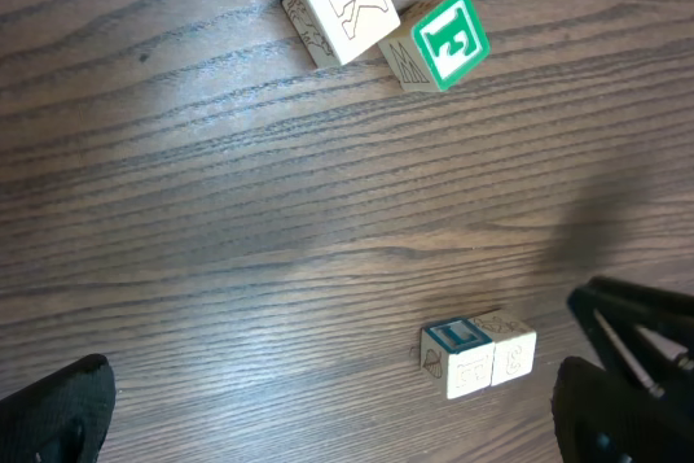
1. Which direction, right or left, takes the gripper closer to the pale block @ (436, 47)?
right
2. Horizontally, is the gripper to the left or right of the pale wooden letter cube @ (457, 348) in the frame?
left
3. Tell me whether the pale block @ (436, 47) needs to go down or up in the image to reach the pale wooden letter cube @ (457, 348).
down
